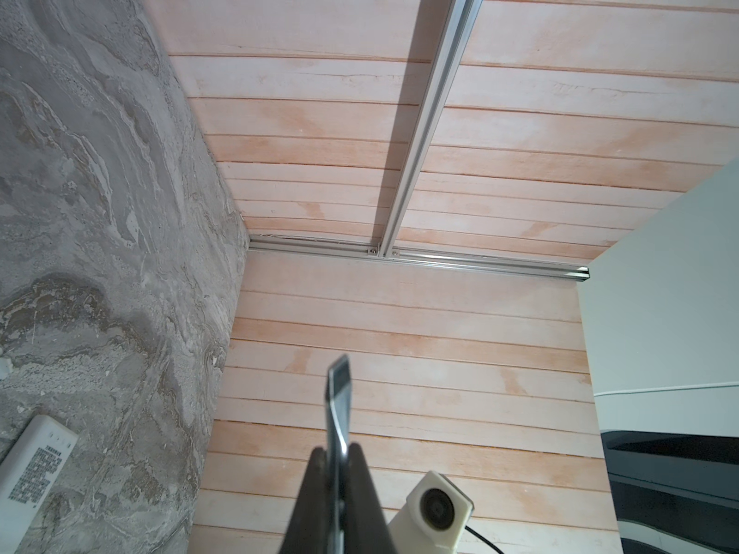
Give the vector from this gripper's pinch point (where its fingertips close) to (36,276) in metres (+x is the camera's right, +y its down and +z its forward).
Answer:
(-0.269, -0.054, 0.139)

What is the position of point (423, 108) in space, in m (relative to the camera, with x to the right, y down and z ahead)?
(0.076, -0.232, 0.477)

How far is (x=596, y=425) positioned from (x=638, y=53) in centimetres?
75.5

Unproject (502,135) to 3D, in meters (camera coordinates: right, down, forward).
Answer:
(0.222, -0.224, 0.566)

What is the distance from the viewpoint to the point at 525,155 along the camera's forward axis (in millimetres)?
607

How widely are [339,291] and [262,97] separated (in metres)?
0.493

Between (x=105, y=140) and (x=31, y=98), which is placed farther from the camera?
(x=105, y=140)

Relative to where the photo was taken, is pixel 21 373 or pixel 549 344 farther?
pixel 549 344

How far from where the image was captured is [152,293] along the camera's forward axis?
1.286 ft

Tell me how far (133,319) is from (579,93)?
0.689 meters

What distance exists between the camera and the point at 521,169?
637 mm

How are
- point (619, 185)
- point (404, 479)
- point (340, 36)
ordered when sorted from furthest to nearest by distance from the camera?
point (404, 479), point (619, 185), point (340, 36)

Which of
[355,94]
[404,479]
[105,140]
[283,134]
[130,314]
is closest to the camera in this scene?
[105,140]

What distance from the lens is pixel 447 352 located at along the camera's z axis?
33.41 inches

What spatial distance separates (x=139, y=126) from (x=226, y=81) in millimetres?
175

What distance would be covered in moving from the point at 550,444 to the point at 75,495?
922 millimetres

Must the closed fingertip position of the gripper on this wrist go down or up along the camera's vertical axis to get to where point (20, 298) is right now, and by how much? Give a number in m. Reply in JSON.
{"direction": "up", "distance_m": 0.038}

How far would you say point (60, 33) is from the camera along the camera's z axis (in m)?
0.242

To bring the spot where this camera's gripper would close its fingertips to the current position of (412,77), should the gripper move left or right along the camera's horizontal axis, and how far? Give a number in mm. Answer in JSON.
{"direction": "right", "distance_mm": 72}

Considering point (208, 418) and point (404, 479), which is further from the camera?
point (404, 479)

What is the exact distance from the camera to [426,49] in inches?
17.68

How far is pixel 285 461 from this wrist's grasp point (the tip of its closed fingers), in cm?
72.9

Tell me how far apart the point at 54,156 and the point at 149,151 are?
0.453 feet

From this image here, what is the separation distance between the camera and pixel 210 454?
67.8cm

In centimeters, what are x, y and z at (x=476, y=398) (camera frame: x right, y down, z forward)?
(26.6, 29.1, 81.9)

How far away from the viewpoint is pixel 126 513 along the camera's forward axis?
36.4 centimetres

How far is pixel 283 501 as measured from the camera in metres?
0.672
